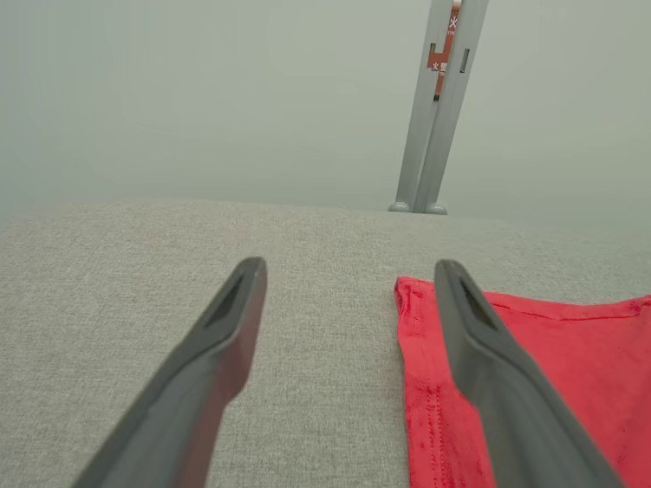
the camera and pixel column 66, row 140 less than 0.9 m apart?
yes
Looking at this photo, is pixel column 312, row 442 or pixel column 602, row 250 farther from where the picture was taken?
Pixel column 602, row 250 is the more distant one.
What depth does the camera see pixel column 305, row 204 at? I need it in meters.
I'd estimate 0.749 m.
